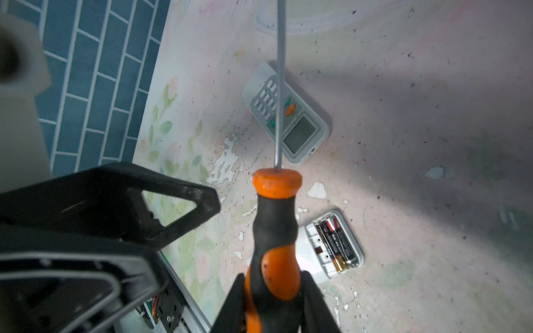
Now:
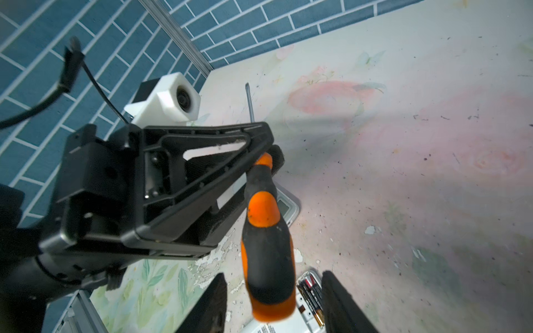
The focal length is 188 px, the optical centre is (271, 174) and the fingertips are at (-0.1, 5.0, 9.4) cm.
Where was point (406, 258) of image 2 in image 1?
[483, 220]
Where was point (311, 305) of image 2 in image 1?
[331, 249]
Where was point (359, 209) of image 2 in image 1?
[425, 140]
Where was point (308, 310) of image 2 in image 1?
[326, 253]
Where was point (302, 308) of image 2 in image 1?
[318, 249]
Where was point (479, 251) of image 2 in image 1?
out of view
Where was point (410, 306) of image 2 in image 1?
[465, 276]
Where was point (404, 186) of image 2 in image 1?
[528, 106]
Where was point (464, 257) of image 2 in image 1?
out of view
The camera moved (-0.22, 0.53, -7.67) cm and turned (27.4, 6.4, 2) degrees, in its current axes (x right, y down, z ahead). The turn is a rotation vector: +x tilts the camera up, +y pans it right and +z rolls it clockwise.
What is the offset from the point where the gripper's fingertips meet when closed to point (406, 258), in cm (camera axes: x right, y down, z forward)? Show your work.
In image 1: (483, 220)
Lens distortion: small
Corrected for the turn = (483, 220) rotated by (-27.4, -6.4, -2) degrees = (487, 314)
Parallax in x = 487 − 406 = 81 px
Pixels from centre = 487 − 271 = 216 px
Depth = (focal length × move right − pixels from centre × move ahead) / parallax = (188 × (-0.22) − 216 × (-7.67)) / 81 = (-41.36 − (-1656.72)) / 81 = 1615.36 / 81 = 19.9 cm
Right of the camera ≈ 14.3 cm
Down from the camera ≈ 8.4 cm
Offset = (right, down, depth) − fingertips = (14.3, 8.4, 19.9) − (-0.1, 5.0, 9.4) = (14.4, 3.4, 10.5) cm
Between the fingers? no
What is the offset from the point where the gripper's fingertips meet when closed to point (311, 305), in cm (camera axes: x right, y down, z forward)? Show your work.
In image 1: (331, 249)
Lens distortion: small
Corrected for the turn = (331, 249) rotated by (-27.4, -6.4, -2) degrees = (333, 382)
Parallax in y = 382 − 305 = 77 px
Pixels from centre = 382 − 174 = 208 px
Depth = (focal length × move down − pixels from centre × move ahead) / parallax = (188 × 0.53 − 208 × (-7.67)) / 77 = (99.64 − (-1595.36)) / 77 = 1695 / 77 = 22.0 cm
Right of the camera ≈ 4.8 cm
Down from the camera ≈ 14.4 cm
Offset = (right, down, depth) − fingertips = (4.8, 14.4, 22.0) − (-0.1, 5.0, 9.4) = (4.9, 9.4, 12.6) cm
Between the fingers? no
